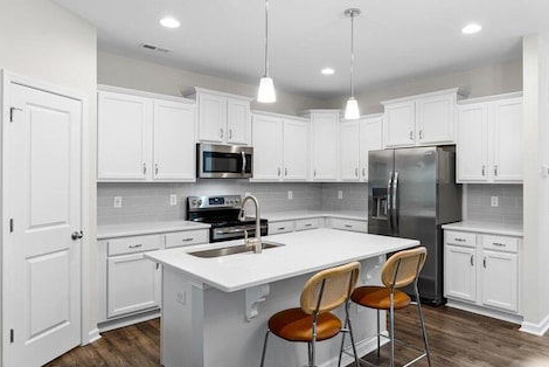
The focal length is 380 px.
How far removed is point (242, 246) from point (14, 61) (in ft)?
6.64

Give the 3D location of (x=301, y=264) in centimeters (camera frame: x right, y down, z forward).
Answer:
(17, 47, 222)

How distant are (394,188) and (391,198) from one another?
0.12 m

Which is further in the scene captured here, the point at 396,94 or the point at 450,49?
the point at 396,94

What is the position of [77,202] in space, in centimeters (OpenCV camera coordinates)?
(-160, 16, 325)

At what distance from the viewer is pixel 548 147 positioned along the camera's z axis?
3503 millimetres

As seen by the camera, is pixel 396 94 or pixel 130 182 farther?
pixel 396 94

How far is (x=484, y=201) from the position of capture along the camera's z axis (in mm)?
4336

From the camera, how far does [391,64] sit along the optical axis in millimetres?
4325

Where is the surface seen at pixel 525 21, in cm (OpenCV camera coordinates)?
(210, -136, 299)

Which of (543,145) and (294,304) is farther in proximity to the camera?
(543,145)

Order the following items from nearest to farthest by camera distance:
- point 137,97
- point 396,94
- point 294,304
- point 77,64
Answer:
point 294,304
point 77,64
point 137,97
point 396,94

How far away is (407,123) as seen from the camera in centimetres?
468

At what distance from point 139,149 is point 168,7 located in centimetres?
155

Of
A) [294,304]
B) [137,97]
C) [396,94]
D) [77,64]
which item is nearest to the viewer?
[294,304]

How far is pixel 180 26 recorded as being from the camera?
3.34 metres

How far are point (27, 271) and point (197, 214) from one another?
6.60ft

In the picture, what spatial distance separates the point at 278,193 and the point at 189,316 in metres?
3.57

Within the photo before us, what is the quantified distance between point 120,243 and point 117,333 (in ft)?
2.66

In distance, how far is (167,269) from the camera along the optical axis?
2.52 metres

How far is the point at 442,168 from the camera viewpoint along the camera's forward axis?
4.10 metres

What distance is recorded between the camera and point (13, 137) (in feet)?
8.95

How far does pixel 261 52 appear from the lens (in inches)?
156
